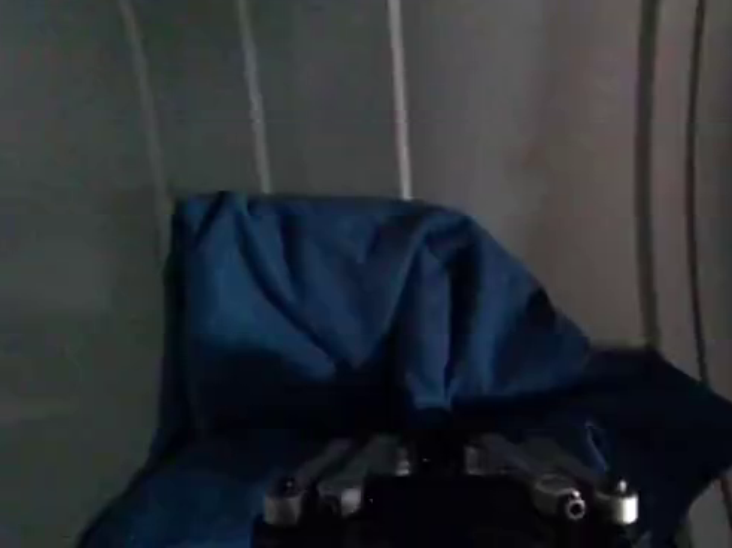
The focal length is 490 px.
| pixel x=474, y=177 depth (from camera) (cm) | 20.2 |
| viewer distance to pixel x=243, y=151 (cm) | 20.7 |
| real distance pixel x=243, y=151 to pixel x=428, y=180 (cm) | 7.7 |
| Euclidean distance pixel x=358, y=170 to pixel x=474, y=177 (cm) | 4.8 |
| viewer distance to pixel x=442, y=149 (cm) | 20.2 |
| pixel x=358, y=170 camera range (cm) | 20.3 |
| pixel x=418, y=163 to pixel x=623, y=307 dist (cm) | 10.6 |
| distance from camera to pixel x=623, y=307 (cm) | 20.1 |
